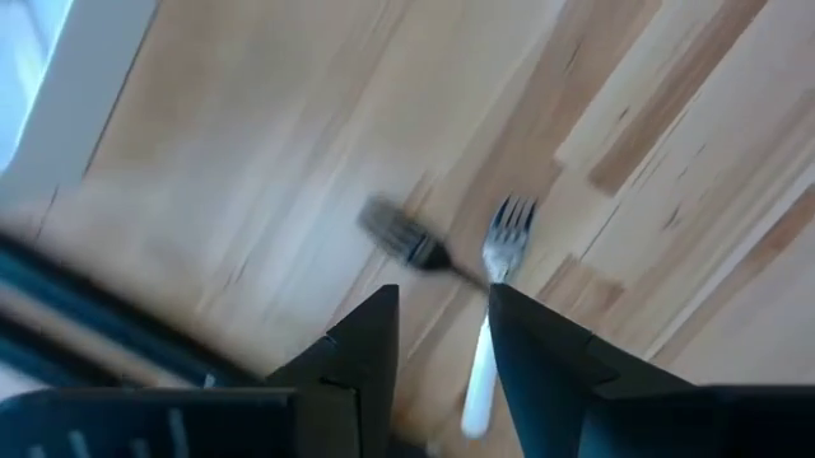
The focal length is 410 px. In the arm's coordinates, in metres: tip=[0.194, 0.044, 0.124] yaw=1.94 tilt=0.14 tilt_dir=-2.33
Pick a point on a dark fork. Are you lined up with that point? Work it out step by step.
Dark fork: at (403, 235)
Where the gripper would land: (442, 212)
Offset right in the picture ≈ -0.023 m
Offset up in the picture ≈ -0.015 m
Picture right, in the arm's axes = (cos(yaw), sin(yaw)) = (cos(1.94), sin(1.94)) = (-0.361, 0.933)
Picture up, in the arm's axes = (-sin(yaw), cos(yaw)) = (-0.933, -0.361)
Move = offset right × picture right + offset up × picture up = -0.023 × (-0.361, 0.933) + (-0.015) × (-0.933, -0.361) = (0.022, -0.016) m
Target = tip + move = (0.194, 0.044) + (0.022, -0.016) = (0.216, 0.028) m
Length of the move = √(0.022² + (-0.016)²) = 0.027 m
Lined up (within 0.02 m)? 0.027 ≥ 0.02, so no
